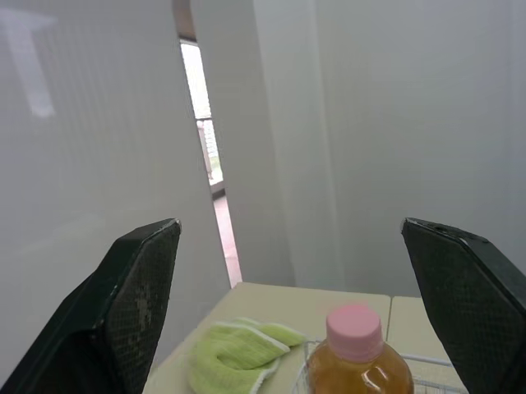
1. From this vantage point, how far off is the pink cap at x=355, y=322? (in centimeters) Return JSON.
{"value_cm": 17.8}
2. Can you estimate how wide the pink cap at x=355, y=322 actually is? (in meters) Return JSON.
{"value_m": 0.029}
